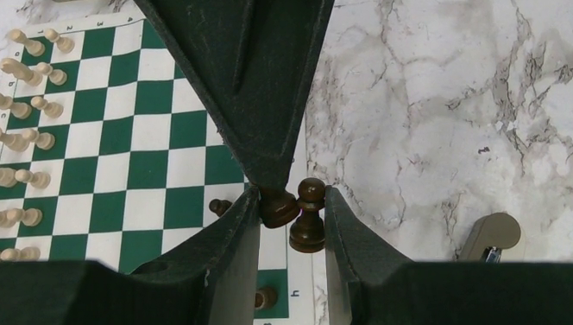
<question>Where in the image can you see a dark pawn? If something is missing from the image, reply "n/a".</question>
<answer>column 308, row 216</answer>
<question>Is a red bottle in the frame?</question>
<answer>no</answer>
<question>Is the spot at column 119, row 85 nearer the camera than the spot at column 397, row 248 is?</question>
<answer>no</answer>
